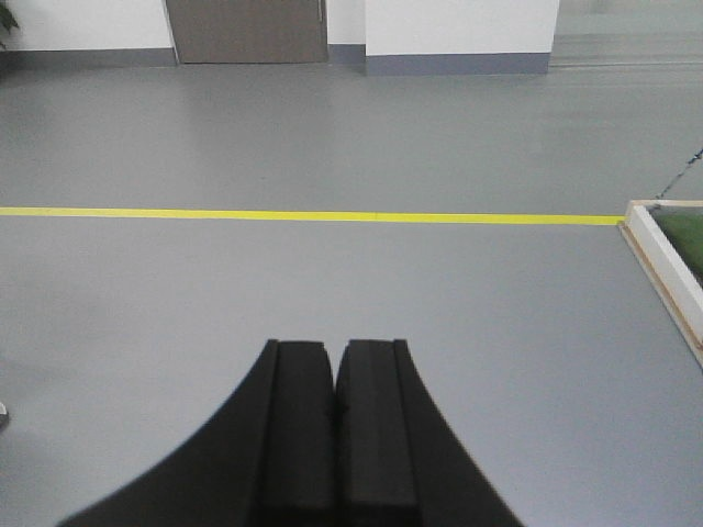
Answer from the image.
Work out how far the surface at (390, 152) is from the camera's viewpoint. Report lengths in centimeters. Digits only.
219
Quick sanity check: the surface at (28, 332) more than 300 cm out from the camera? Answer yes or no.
No
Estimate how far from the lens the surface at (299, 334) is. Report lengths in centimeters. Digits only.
133
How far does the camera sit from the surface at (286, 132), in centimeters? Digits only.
241
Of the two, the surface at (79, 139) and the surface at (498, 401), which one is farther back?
surface at (79, 139)
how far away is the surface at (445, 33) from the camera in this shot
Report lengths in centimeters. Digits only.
281
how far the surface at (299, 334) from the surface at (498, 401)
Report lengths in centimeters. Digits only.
48
